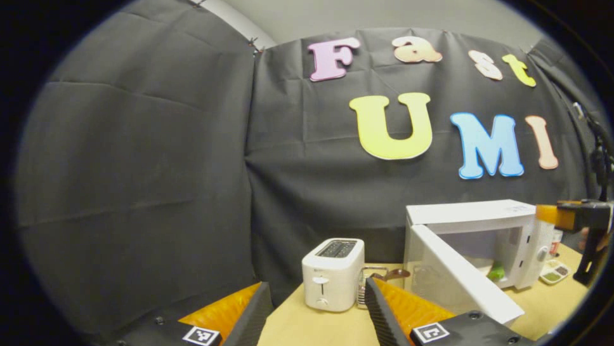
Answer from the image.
the white toaster at pixel (331, 273) depth:
16.4 inches
point (257, 117) vs point (255, 315) farther:
point (257, 117)
distance between the white toaster at pixel (331, 273) and point (248, 183):
24.1 inches
viewer distance to point (427, 326):
2.1 inches
farther one between point (309, 99) and point (182, 247):
point (309, 99)
